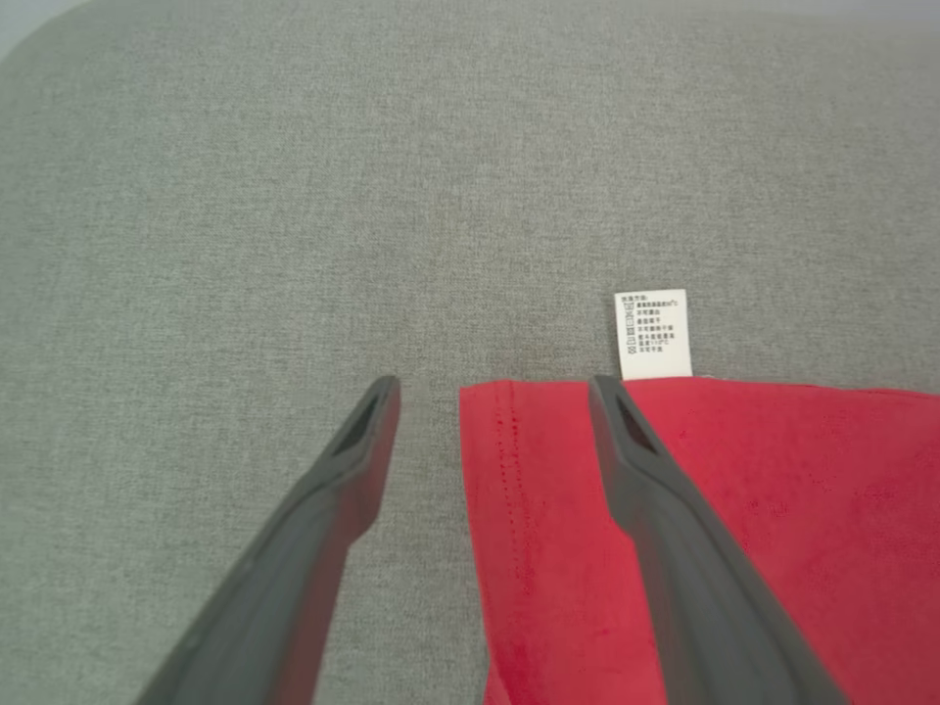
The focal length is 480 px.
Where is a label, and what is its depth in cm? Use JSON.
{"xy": [651, 332], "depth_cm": 17.1}
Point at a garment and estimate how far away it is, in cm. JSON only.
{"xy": [796, 508], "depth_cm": 15.0}
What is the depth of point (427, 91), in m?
0.210
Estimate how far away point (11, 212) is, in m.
0.200
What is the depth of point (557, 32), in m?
0.229
